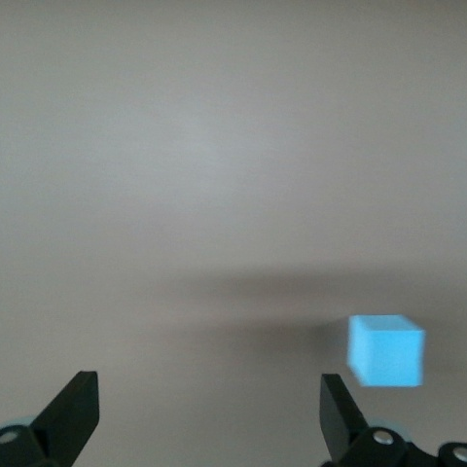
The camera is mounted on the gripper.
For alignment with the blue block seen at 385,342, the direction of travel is right.
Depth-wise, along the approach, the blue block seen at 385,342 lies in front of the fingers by 21 cm.
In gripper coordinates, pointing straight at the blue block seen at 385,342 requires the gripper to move down.
